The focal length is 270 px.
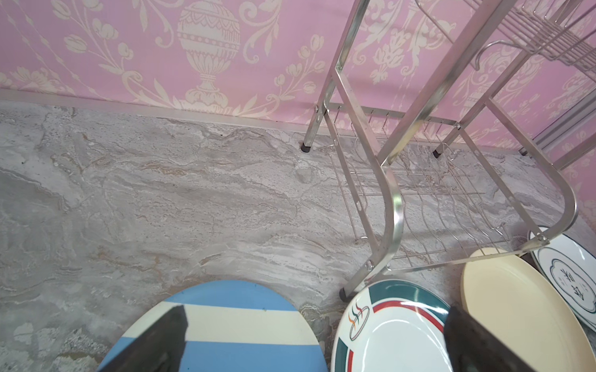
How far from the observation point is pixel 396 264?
0.380m

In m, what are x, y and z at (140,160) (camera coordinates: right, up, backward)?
(-0.201, 0.032, -0.356)

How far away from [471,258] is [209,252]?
0.364 m

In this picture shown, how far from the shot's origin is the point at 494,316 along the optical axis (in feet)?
1.229

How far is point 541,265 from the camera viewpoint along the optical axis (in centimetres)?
46.7

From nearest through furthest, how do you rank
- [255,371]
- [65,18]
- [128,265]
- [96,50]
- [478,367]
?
[478,367]
[255,371]
[128,265]
[65,18]
[96,50]

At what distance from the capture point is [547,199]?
0.610 m

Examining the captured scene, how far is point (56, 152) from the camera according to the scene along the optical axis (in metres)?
0.332

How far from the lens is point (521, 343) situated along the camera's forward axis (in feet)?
1.198

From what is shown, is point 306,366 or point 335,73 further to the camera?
point 335,73

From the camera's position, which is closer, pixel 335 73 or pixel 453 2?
pixel 335 73

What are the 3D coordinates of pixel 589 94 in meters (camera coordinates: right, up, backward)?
(0.724, 0.211, -0.602)

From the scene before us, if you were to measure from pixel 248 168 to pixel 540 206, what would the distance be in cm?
65.6

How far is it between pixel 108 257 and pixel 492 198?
0.657m

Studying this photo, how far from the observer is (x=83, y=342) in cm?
24.4

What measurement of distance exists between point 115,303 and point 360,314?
0.246m

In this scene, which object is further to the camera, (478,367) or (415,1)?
(415,1)

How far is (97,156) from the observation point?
0.343 metres

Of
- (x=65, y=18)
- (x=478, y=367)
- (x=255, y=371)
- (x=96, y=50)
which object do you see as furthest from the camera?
(x=96, y=50)

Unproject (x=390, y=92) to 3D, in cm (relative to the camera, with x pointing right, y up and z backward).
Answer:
(17.8, 17.0, -49.4)

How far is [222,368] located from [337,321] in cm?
12.6

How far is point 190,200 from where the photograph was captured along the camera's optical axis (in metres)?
0.345

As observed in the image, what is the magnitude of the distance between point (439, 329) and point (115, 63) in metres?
0.540
